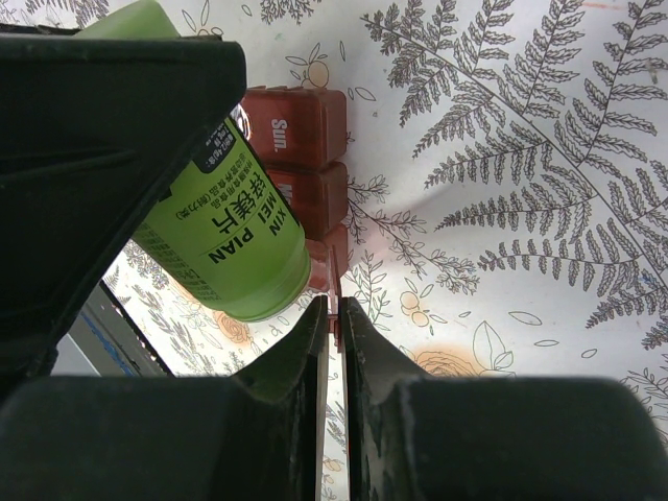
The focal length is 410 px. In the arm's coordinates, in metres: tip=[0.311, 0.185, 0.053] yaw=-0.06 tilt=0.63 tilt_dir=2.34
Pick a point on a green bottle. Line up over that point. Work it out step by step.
Green bottle: pixel (223, 234)
Where the gripper would land: (383, 256)
Error right in the image ≈ -0.024 m
Error up in the image ≈ 0.034 m
Image right, in the arm's axes = (cos(yaw), sin(yaw)) = (cos(-0.06), sin(-0.06)) = (0.998, -0.060)
Image up, in the arm's axes = (-sin(yaw), cos(yaw)) = (0.060, 0.998)
Move = error right * image right + error up * image up = -0.024 * (0.998, -0.060) + 0.034 * (0.060, 0.998) = (-0.022, 0.035) m
New position = tip + move = (0.311, 0.185) + (-0.022, 0.035) = (0.289, 0.220) m
Distance to move = sqrt((-0.022)^2 + 0.035^2) = 0.041 m
Lined up to begin with (within 0.02 m)? 0.041 >= 0.02, so no
